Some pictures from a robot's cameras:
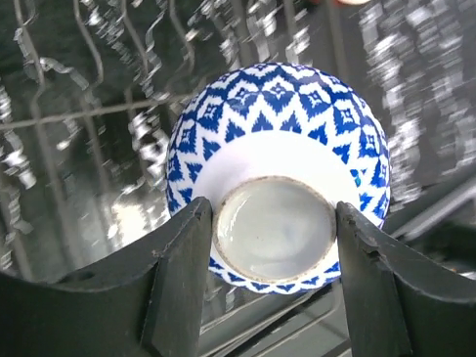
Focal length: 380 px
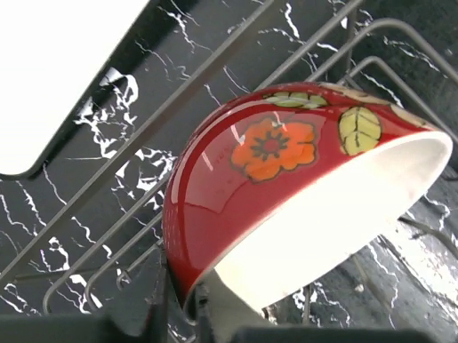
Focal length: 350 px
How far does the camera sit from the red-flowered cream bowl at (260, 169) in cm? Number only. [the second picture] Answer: 11
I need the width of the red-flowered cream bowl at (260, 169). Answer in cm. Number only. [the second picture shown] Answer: 9
